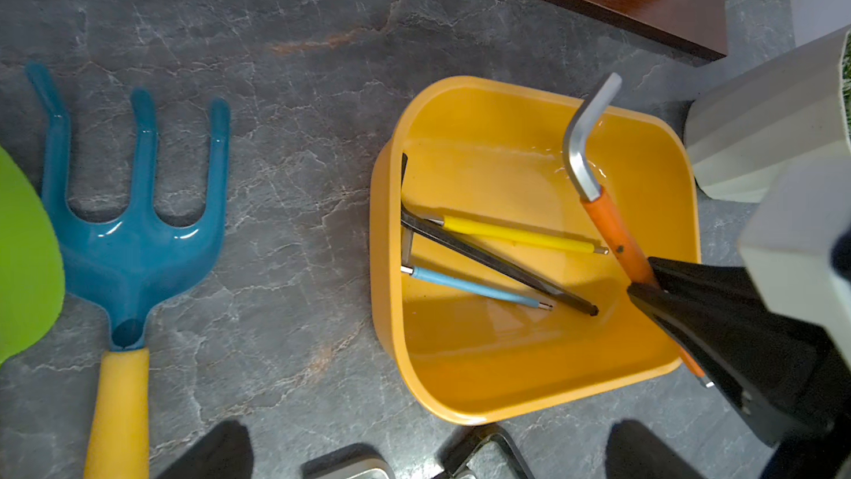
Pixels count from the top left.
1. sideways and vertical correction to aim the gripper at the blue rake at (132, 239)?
133 mm left and 1 mm up
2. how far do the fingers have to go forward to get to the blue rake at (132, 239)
about 93 mm
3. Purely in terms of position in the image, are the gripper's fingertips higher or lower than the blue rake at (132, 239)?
lower
